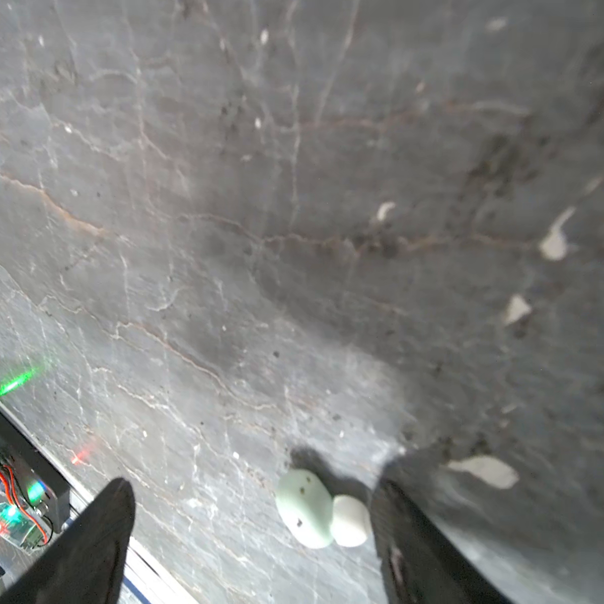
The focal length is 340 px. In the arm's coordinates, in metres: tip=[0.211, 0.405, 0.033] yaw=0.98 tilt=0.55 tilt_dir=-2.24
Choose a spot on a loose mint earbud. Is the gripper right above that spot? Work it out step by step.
Loose mint earbud: at (305, 507)
Spot straight below the gripper: (284, 443)
Gap right in the image ≈ 0.012 m
Gap up in the image ≈ -0.007 m
Image right, in the arm's axes = (cos(yaw), sin(yaw)) = (cos(0.98), sin(0.98)) = (0.557, 0.830)
Image up, in the arm's axes = (-sin(yaw), cos(yaw)) = (-0.830, 0.557)
Move = gap right * image right + gap up * image up = 0.012 * (0.557, 0.830) + (-0.007) * (-0.830, 0.557) = (0.012, 0.006) m
Goal = tip + move = (0.211, 0.405) + (0.012, 0.006) = (0.223, 0.411) m
Length of the move = sqrt(0.012^2 + 0.006^2) = 0.013 m
Lined up (within 0.02 m)? 0.013 < 0.02, so yes
